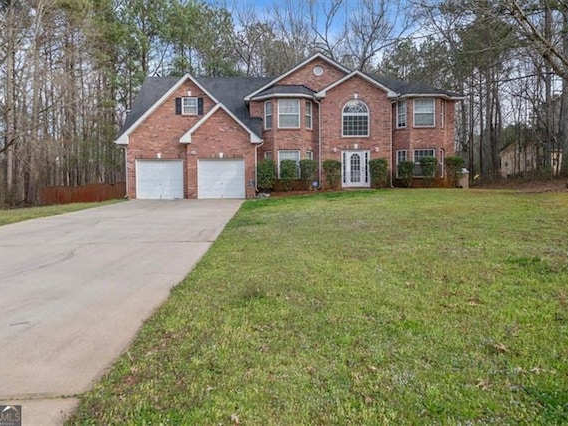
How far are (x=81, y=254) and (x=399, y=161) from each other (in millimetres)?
18387

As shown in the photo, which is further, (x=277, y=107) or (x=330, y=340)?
(x=277, y=107)

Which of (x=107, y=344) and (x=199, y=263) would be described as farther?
(x=199, y=263)

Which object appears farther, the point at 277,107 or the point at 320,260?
the point at 277,107

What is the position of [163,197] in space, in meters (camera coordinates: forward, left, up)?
(21.36, 6.22, 0.80)

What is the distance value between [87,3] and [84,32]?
1728mm

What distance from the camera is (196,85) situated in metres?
22.0

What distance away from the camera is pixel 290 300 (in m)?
4.49

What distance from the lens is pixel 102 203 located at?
18.8m

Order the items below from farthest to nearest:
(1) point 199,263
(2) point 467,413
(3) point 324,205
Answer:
1. (3) point 324,205
2. (1) point 199,263
3. (2) point 467,413

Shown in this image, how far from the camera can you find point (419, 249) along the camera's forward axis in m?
6.82

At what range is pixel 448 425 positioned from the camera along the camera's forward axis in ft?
7.64

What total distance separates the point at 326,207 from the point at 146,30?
25.4 m

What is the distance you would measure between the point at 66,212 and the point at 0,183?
1643 centimetres

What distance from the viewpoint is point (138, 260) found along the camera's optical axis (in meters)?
7.05

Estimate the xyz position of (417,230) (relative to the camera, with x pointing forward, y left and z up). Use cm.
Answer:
(858, -274, -36)

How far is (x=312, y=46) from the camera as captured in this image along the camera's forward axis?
33905mm

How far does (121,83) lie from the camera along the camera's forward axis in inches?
1236

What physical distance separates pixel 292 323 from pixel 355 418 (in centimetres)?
148

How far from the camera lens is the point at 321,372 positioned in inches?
116

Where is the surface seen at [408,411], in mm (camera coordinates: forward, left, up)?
(2462, -734, -1171)

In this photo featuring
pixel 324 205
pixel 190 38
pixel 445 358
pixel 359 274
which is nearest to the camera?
pixel 445 358

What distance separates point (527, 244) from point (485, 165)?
3146cm
